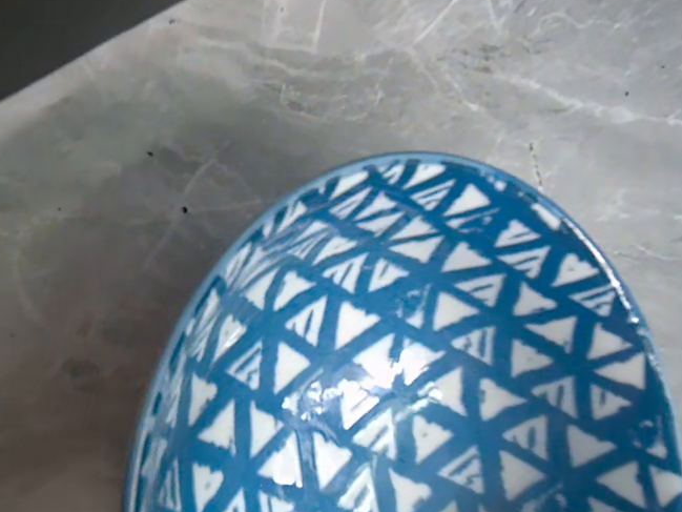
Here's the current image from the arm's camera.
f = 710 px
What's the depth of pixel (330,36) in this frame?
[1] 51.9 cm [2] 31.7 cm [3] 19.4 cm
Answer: 3
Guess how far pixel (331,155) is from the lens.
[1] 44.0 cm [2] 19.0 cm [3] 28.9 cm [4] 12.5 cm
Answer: 2
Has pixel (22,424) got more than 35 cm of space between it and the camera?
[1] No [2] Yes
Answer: 1
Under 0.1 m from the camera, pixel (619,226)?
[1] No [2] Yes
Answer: 1
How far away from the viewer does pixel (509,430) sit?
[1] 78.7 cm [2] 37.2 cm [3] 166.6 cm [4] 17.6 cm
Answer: 4
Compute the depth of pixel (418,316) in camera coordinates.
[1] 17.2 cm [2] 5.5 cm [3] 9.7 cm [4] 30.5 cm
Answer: 1
